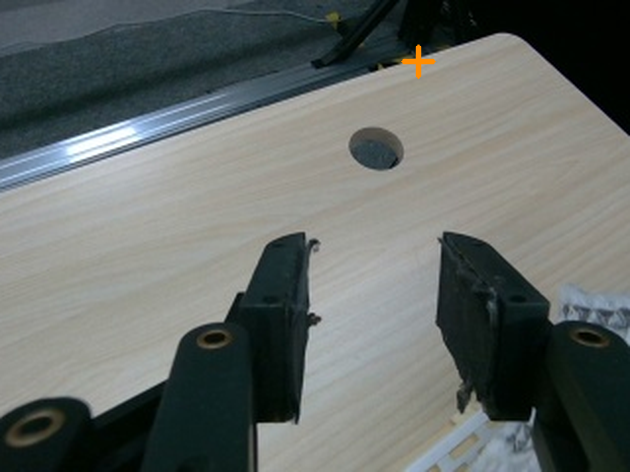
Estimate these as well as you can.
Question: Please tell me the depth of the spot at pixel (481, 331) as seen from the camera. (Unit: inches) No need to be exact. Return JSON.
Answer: {"value_in": 3}

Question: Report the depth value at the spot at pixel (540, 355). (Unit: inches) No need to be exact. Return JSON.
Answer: {"value_in": 3}

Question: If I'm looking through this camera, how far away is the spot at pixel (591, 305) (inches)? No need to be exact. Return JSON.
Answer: {"value_in": 13}

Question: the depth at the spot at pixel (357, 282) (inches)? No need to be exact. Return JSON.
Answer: {"value_in": 12}

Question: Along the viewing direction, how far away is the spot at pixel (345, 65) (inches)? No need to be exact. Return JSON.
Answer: {"value_in": 54}

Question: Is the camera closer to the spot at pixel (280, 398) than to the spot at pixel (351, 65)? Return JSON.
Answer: {"value": true}

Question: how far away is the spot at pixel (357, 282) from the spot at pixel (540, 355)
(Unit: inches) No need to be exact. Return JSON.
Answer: {"value_in": 10}

